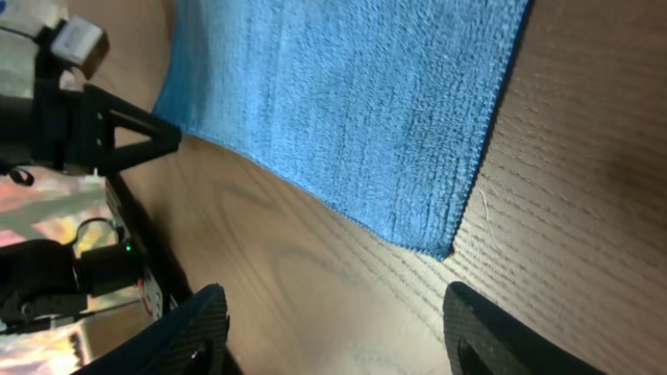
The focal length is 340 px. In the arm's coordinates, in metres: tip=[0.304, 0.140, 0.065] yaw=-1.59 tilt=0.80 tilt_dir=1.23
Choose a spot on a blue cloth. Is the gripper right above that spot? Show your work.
Blue cloth: pixel (344, 89)
Where the gripper would land: (452, 241)
Offset right in the picture: about -0.065 m
Offset up in the picture: about 0.068 m
Picture right, in the arm's axes = (cos(yaw), sin(yaw)) = (cos(-1.59), sin(-1.59)) = (-0.019, -1.000)
Picture up, in the arm's axes = (-sin(yaw), cos(yaw)) = (1.000, -0.019)
Move = offset right * picture right + offset up * picture up = -0.065 * (-0.019, -1.000) + 0.068 * (1.000, -0.019) = (0.069, 0.064) m
Goal = tip + move = (0.304, 0.140) + (0.069, 0.064) = (0.373, 0.204) m
Distance to move = sqrt(0.069^2 + 0.064^2) = 0.094 m
Lined up (within 0.02 m)? 0.094 >= 0.02, so no
